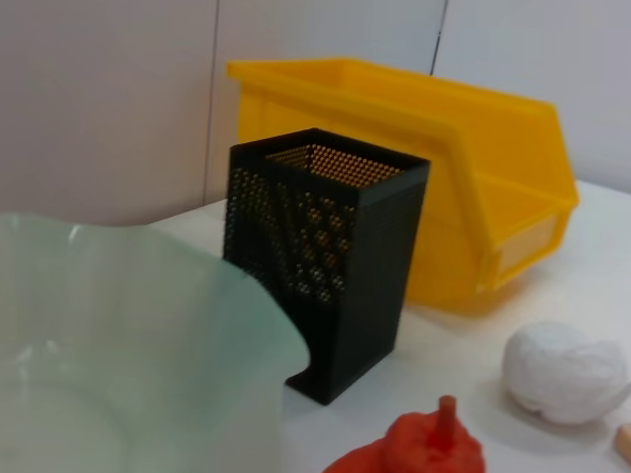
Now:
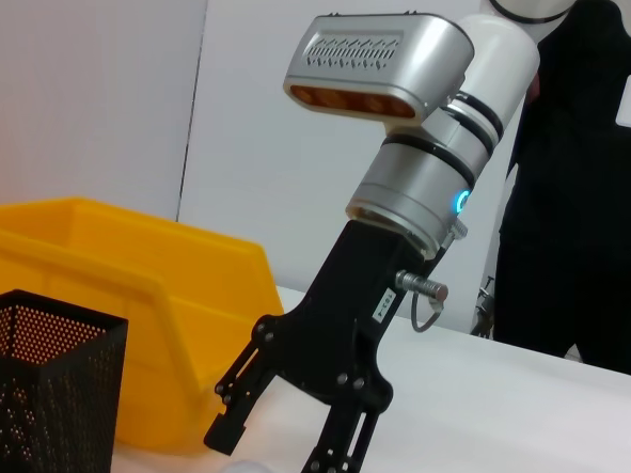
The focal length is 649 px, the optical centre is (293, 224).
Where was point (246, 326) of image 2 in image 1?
[527, 195]
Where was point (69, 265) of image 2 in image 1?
[356, 111]
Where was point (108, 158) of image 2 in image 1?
[370, 21]
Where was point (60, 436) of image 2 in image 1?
[365, 266]
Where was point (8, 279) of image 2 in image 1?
[292, 127]
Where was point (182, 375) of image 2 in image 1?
[472, 230]
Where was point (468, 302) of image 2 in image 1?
out of view
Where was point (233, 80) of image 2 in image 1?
out of view
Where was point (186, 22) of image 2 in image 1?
out of view
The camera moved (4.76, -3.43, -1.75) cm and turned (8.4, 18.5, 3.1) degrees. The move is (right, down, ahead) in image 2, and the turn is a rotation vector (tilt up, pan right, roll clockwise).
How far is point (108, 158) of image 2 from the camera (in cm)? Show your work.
Same point in image 1: (370, 21)
Lens distortion: small
With the camera's turn undone = (370, 21) rotated by (-8.4, -18.5, -3.1) degrees = (150, 122)
Parallax in x = 150 - 108 = 42 px
Pixels from centre = 150 - 293 = -143 px
Depth = (focal length × move right - pixels from centre × move ahead) / parallax = (649 × 4.76 - (-143) × (-1.75)) / 42 = (3089.24 - 250.25) / 42 = 2838.99 / 42 = 67.6 cm
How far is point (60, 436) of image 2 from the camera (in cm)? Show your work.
Same point in image 1: (365, 266)
Lens distortion: small
With the camera's turn undone = (365, 266) rotated by (-8.4, -18.5, -3.1) degrees = (157, 367)
Parallax in x = 157 - 60 = 97 px
Pixels from centre = 157 - 293 = -136 px
Depth = (focal length × move right - pixels from centre × move ahead) / parallax = (649 × 4.76 - (-136) × (-1.75)) / 97 = (3089.24 - 238) / 97 = 2851.24 / 97 = 29.4 cm
